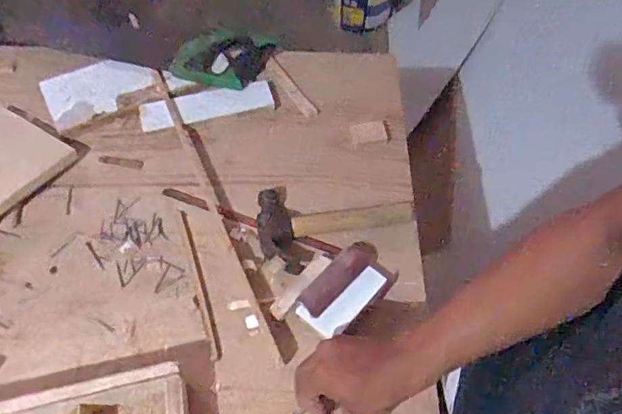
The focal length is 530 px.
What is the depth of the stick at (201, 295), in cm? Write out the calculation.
Edge pixels: (182, 211), (218, 360)
True size ~ 20.8 cm
Apparent size = sqrt((218 - 182)**2 + (360 - 211)**2) = 153 px
Distance = focal length * true size / apparent size = 530 * 20.8 / 153 = 72.1 cm
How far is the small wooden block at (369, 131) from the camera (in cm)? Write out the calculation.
Edge pixels: (350, 134), (388, 130)
True size ~ 6.3 cm
Apparent size = sqrt((388 - 350)**2 + (134 - 130)**2) = 38 px
Distance = focal length * true size / apparent size = 530 * 6.3 / 38 = 87.9 cm
